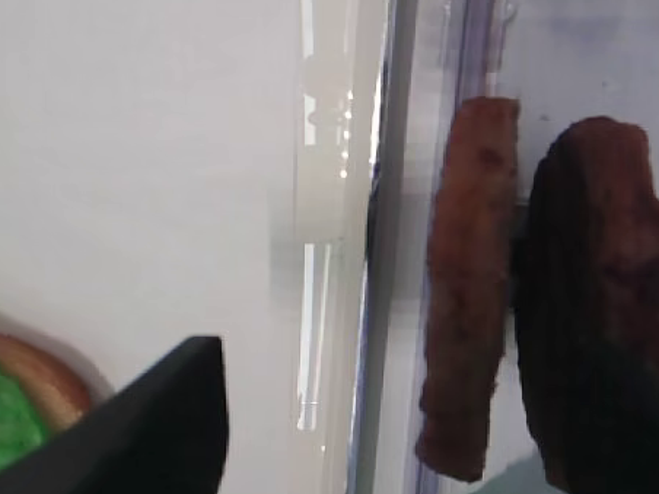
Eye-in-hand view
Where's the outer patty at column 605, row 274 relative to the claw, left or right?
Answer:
right
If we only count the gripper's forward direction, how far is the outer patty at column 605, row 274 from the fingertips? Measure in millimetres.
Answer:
approximately 20 millimetres
